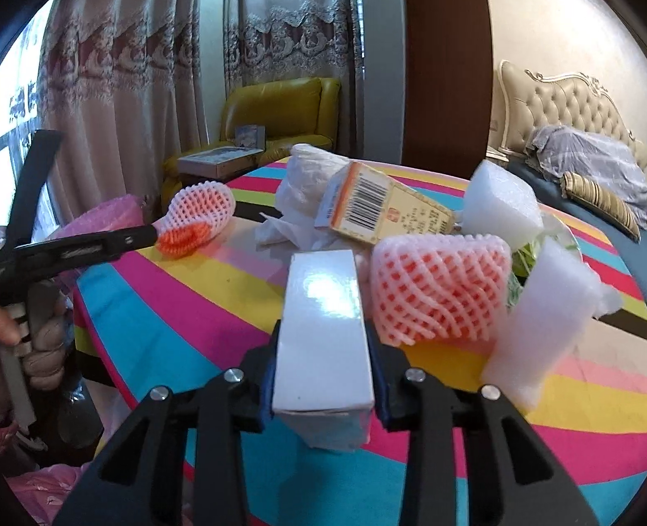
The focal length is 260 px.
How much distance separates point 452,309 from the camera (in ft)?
0.472

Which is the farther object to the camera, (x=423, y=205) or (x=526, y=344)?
(x=423, y=205)

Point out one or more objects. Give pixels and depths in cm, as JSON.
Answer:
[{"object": "striped table", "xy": [193, 298], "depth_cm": 21.4}, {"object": "white box", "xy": [323, 340], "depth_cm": 9.7}]

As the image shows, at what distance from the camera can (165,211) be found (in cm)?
123.5

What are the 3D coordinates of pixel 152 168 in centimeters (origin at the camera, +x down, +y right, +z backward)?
(-57.3, -103.6, -121.8)

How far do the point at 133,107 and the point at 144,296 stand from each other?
141.2cm

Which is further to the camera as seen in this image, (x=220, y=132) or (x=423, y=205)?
(x=220, y=132)

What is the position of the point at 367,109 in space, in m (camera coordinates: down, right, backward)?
(-0.955, 0.273, -1.368)

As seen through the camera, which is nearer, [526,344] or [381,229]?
[526,344]

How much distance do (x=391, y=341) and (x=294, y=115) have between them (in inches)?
61.98

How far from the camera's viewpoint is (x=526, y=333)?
0.116 m

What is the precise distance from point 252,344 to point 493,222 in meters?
0.211

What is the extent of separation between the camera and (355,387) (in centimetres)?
7.9

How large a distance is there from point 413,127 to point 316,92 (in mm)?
989

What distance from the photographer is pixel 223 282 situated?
0.764 feet

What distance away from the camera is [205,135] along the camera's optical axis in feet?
4.894

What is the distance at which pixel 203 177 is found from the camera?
3.495ft

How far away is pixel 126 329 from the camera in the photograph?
18.0 cm
